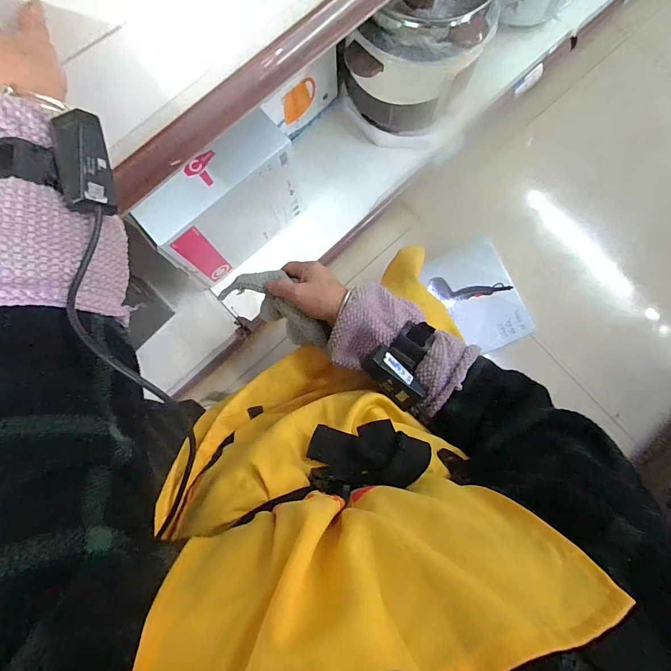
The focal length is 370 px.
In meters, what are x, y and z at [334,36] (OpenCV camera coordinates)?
(-0.001, -0.342, 0.422)

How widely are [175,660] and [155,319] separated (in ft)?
2.35

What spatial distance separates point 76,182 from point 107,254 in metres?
0.06

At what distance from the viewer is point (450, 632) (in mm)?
158

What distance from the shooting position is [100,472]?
0.23m

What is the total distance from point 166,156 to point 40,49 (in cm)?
11.7

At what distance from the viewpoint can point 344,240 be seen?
789mm

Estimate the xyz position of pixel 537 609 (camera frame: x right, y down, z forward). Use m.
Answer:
(0.090, 0.123, 0.165)

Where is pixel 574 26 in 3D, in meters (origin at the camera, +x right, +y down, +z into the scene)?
(0.560, -0.725, 0.867)

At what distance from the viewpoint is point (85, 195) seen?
0.883 feet

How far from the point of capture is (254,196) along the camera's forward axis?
0.62m

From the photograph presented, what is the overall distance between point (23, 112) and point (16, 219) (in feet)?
0.30

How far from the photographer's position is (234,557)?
205 mm

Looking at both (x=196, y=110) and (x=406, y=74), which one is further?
(x=406, y=74)

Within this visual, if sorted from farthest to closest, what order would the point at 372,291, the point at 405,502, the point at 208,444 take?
the point at 208,444 → the point at 372,291 → the point at 405,502

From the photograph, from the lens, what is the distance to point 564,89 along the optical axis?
104.8 centimetres

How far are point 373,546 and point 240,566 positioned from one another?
0.07 m

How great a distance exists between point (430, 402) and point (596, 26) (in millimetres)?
1255

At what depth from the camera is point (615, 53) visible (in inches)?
42.66

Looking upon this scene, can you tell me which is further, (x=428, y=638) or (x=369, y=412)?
(x=369, y=412)

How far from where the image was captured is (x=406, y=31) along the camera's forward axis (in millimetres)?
599

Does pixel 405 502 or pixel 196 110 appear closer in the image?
pixel 405 502

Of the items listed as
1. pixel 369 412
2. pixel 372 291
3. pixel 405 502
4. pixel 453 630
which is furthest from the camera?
pixel 372 291
